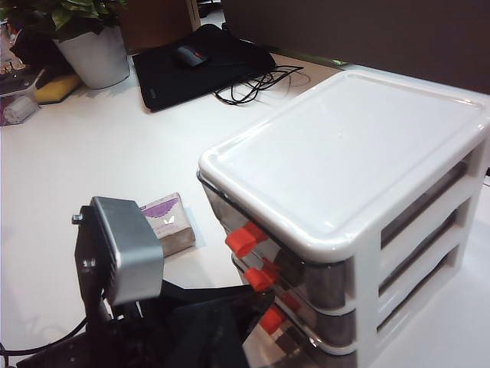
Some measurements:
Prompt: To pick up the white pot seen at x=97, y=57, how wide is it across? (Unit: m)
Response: 0.126 metres.

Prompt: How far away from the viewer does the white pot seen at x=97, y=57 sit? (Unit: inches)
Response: 32.0 inches.

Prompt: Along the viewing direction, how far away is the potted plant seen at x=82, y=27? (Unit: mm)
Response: 742 millimetres.

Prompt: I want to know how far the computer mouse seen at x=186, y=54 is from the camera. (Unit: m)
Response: 0.796 metres.

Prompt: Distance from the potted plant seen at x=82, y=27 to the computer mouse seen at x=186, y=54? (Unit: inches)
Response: 8.7 inches.

